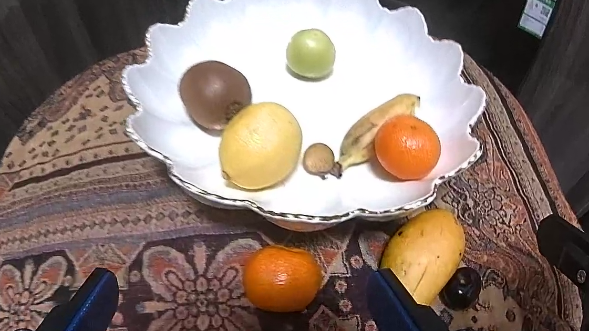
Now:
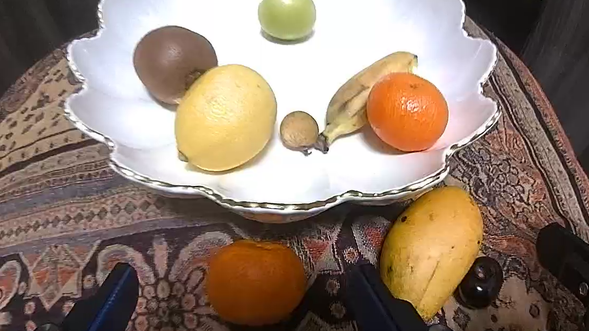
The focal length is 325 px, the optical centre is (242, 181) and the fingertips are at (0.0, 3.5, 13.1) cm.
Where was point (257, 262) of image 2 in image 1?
[285, 263]
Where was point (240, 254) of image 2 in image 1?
[272, 256]
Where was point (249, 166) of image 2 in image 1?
[278, 186]
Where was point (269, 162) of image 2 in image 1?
[292, 183]
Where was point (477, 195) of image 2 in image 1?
[464, 217]
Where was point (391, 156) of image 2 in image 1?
[392, 183]
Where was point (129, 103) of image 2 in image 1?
[176, 126]
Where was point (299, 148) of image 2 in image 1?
[318, 173]
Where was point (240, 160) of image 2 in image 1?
[271, 181]
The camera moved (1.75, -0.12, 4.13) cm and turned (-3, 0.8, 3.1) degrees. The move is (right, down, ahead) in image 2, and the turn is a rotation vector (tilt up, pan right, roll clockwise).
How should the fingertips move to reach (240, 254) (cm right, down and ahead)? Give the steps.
In image 1: (272, 256)
Lens distortion: small
Corrected for the turn = (272, 256) rotated by (3, -0.8, -3.1) degrees = (271, 237)
Disparity in x = 271 - 240 = 31 px
Pixels from centre = 271 - 242 = 29 px
Depth = (focal length * move right - pixels from centre * move ahead) / disparity = (325 * 1.75 - 29 * 4.13) / 31 = (568.75 - 119.77) / 31 = 448.98 / 31 = 14.5 cm
Right of the camera = (x - centre x) * depth / focal length = (240 - 242) * 14.5 / 325 = -0.1 cm
Down from the camera = (y - centre y) * depth / focal length = (254 - 181) * 14.5 / 325 = 3.3 cm
From the fingertips = (right, down, depth) - fingertips = (-0.1, 3.3, 14.5) - (0.0, 3.5, 13.1) = (-0.1, -0.2, 1.4) cm
Would closing now pinch that exact spot? maybe
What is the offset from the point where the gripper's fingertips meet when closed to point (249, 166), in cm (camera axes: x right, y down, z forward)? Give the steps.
In image 1: (278, 186)
Lens distortion: small
Corrected for the turn = (278, 186) rotated by (3, -0.8, -3.1) degrees = (273, 167)
Disparity in x = 273 - 249 = 24 px
Pixels from centre = 273 - 242 = 31 px
Depth = (focal length * move right - pixels from centre * move ahead) / disparity = (325 * 1.75 - 31 * 4.13) / 24 = (568.75 - 128.03) / 24 = 440.72 / 24 = 18.4 cm
Right of the camera = (x - centre x) * depth / focal length = (249 - 242) * 18.4 / 325 = 0.4 cm
Down from the camera = (y - centre y) * depth / focal length = (166 - 181) * 18.4 / 325 = -0.8 cm
From the fingertips = (right, down, depth) - fingertips = (0.4, -0.8, 18.4) - (0.0, 3.5, 13.1) = (0.4, -4.3, 5.3) cm
Would closing now pinch that exact spot? no
